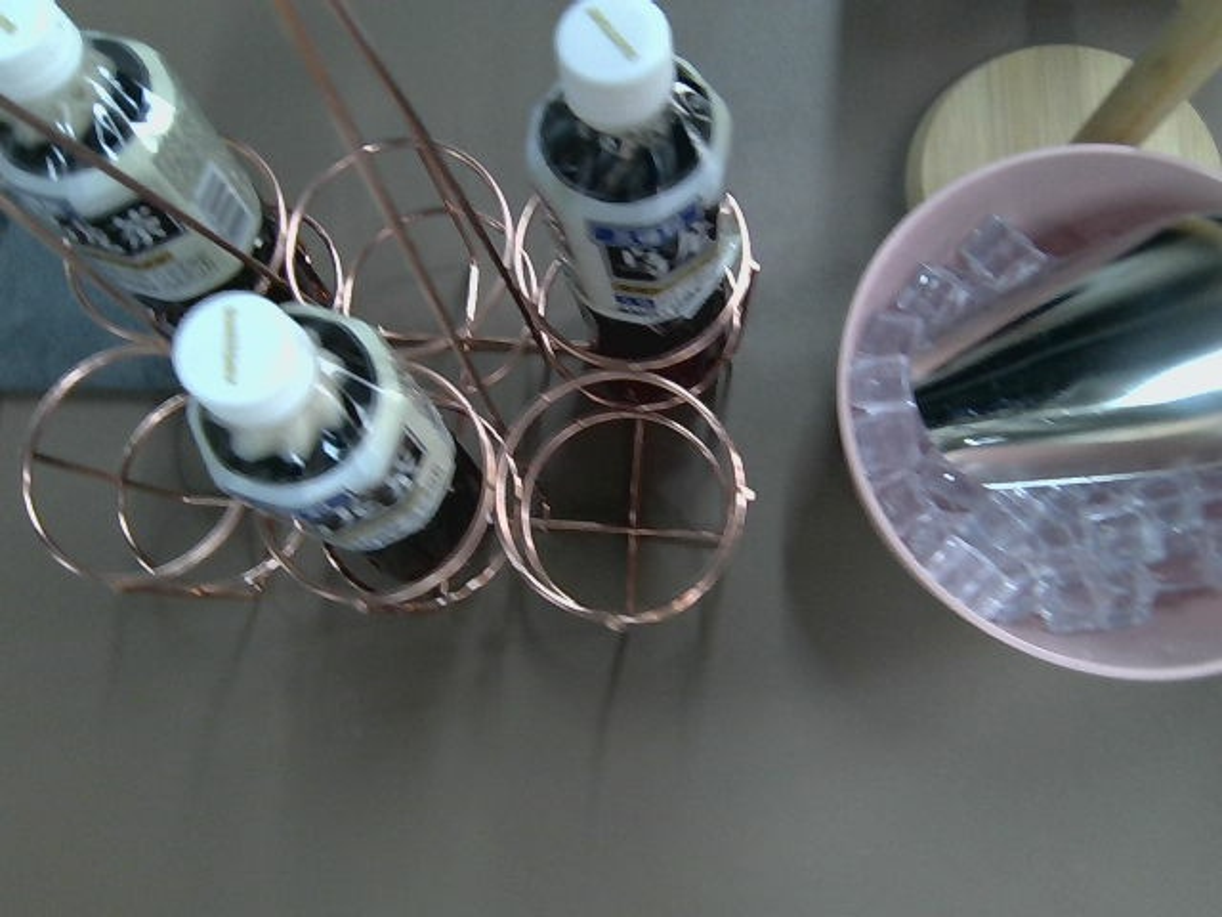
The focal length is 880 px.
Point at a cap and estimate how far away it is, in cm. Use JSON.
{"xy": [613, 42], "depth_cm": 24.4}
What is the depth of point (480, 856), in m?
0.393
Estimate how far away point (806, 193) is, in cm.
44.3
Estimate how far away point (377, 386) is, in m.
0.275
